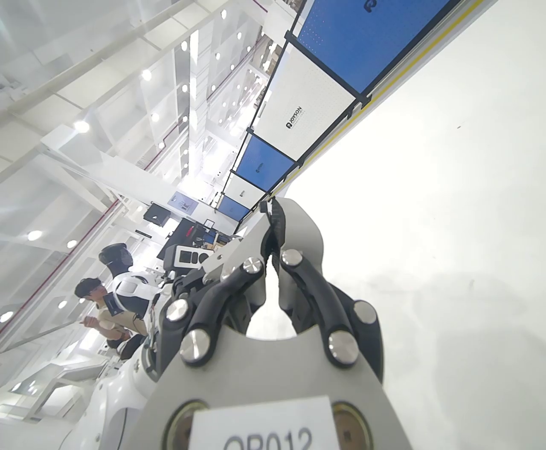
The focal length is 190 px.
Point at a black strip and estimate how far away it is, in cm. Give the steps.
Location: (288, 36)
Opposite edges: (285, 34), (364, 101)
Span in pixels = sqrt((364 - 285)^2 + (101 - 34)^2) = 104 px
True span ≈ 108.5 cm
Depth = focal length * true span / span in pixels = 190 * 108.5 / 104 = 198.2 cm
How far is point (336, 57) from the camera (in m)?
1.952
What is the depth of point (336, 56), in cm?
194.7
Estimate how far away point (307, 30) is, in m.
1.857
